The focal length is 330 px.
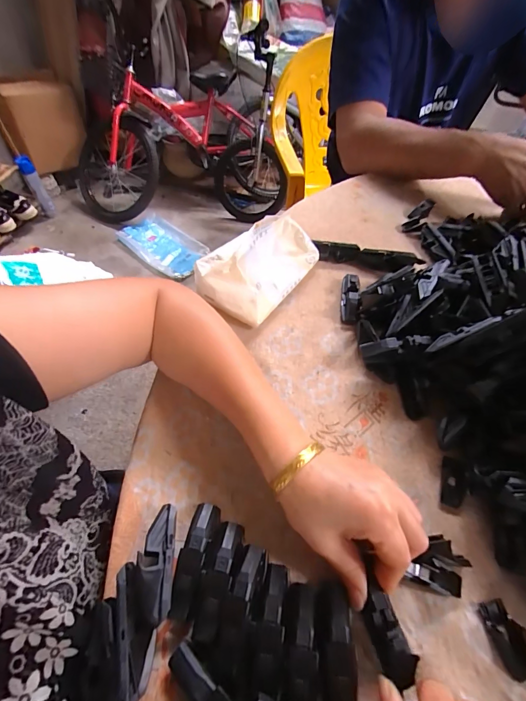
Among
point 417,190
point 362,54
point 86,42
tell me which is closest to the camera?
point 417,190

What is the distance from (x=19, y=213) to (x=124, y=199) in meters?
0.481

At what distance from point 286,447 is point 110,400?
1.068 metres

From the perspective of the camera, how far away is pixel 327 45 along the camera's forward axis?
1.068m

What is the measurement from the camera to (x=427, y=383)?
34.2 cm

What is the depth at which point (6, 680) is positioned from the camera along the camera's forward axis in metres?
0.194

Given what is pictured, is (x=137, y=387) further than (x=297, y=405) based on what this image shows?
Yes

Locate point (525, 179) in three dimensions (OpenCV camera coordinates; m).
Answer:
(0.345, -0.224, 0.437)

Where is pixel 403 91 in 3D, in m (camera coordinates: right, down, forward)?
(0.305, -0.562, 0.722)

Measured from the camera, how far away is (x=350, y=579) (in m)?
0.231

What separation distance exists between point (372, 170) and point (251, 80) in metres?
1.509

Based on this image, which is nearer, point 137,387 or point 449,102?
point 449,102

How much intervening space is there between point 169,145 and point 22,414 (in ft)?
6.224

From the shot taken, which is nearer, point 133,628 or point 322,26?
point 133,628

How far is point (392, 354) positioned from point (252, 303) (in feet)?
0.516

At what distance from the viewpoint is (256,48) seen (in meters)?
1.482

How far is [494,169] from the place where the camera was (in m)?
0.468

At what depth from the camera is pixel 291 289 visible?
0.408 metres

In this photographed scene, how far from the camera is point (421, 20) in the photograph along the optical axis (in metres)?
0.653

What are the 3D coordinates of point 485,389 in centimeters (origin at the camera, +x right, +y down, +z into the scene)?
(18.5, 3.3, 27.7)

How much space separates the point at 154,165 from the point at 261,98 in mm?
631

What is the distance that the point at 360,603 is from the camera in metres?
0.228

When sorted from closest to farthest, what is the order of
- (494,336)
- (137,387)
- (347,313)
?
1. (494,336)
2. (347,313)
3. (137,387)
